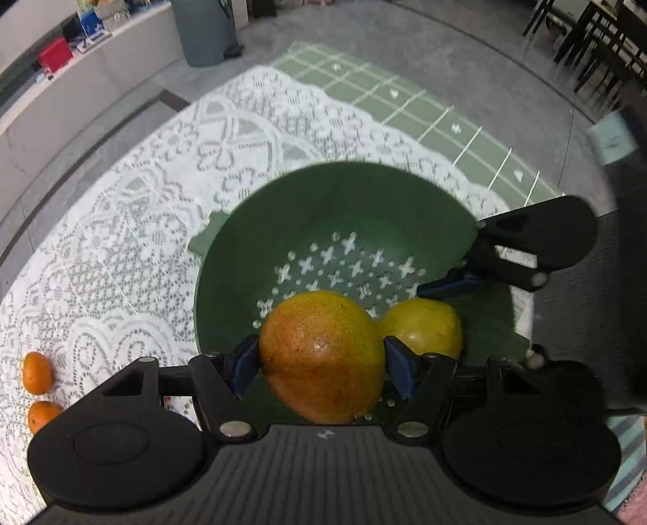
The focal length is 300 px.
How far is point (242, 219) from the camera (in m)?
0.196
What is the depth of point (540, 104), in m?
1.076
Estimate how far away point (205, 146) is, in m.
0.311
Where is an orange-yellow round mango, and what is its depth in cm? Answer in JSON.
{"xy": [323, 355], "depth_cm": 11.6}
